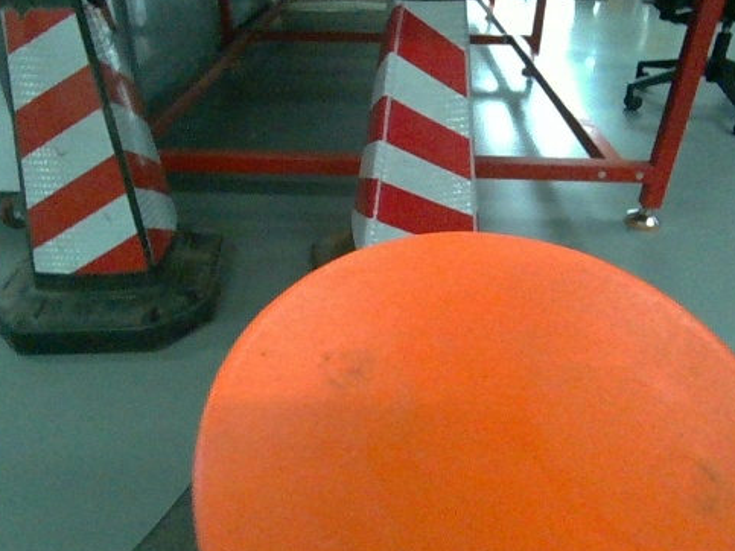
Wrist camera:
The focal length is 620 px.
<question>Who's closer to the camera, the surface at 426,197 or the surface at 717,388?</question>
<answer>the surface at 717,388</answer>
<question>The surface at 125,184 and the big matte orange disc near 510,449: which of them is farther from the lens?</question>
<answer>the surface at 125,184</answer>
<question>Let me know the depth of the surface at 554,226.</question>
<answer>about 1368 millimeters</answer>
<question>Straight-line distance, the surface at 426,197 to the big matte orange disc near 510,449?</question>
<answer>about 920 millimeters</answer>
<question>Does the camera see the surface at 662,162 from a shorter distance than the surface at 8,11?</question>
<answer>no</answer>
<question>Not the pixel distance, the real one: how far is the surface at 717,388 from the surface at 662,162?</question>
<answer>about 1355 millimeters</answer>
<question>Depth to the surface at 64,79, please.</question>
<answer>about 863 millimeters</answer>
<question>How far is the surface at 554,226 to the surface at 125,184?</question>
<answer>about 899 millimeters</answer>
